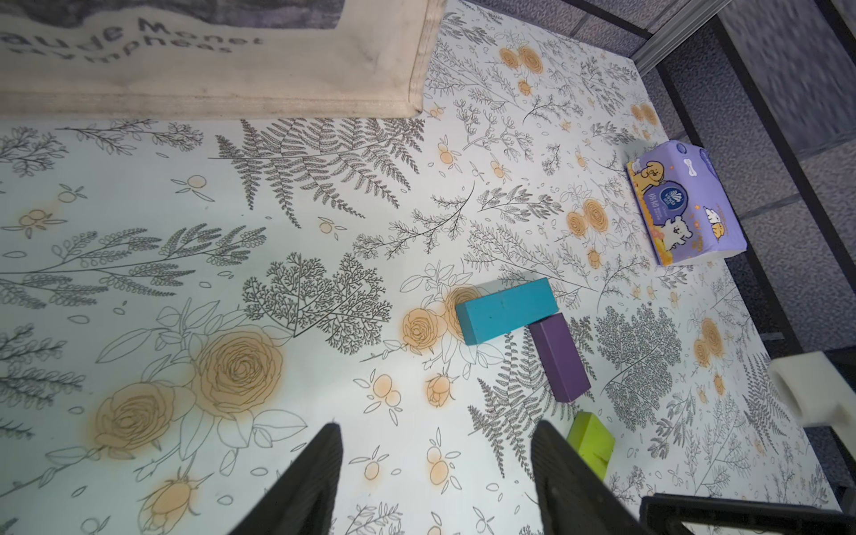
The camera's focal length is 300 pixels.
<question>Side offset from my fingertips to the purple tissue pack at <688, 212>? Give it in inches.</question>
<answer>11.5 to the right</answer>
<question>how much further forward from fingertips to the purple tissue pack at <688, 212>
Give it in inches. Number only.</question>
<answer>10.6</answer>
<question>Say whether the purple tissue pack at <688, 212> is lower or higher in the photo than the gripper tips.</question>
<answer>higher</answer>
